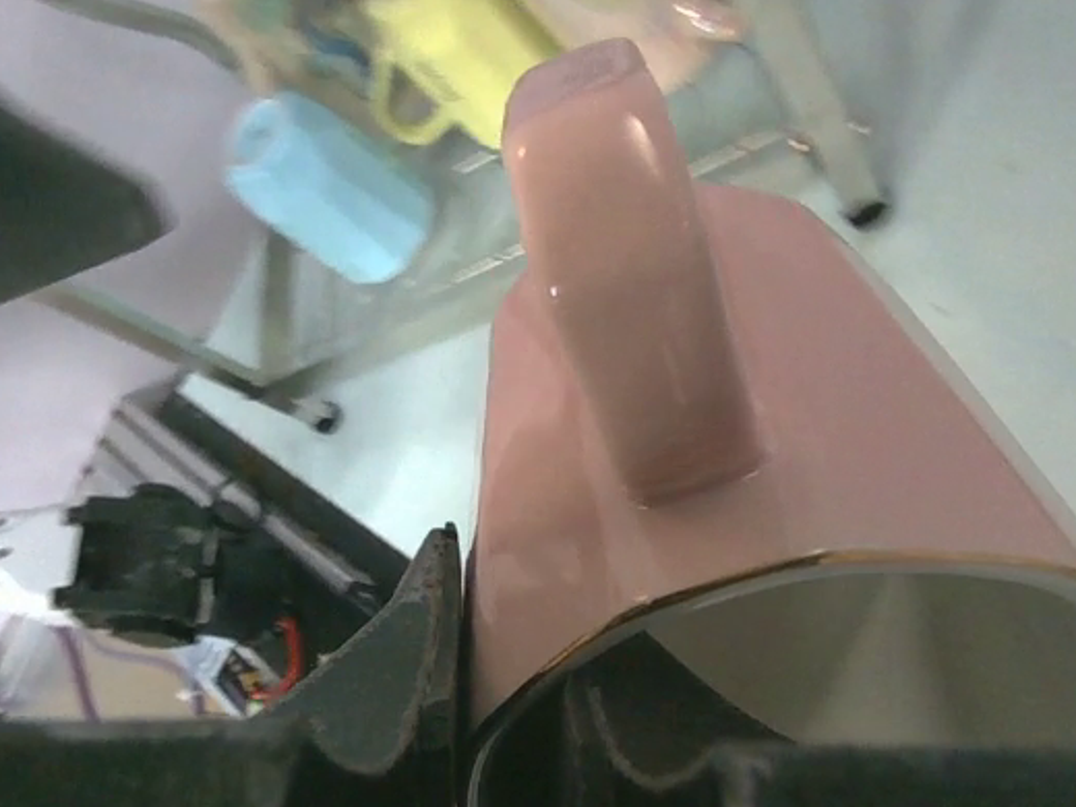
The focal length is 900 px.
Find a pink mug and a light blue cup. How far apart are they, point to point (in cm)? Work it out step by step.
Pink mug: at (770, 501), depth ≈ 8.4 cm
Light blue cup: at (319, 181), depth ≈ 50.6 cm
Offset in the image plane ≈ 20.9 cm
Depth offset = 50.6 - 8.4 = 42.2 cm
Distance = √(offset in the image plane² + depth offset²) = √(20.9² + 42.2²) = 47.1 cm
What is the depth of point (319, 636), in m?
0.579
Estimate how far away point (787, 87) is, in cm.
36.5
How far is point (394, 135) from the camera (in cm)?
56.1
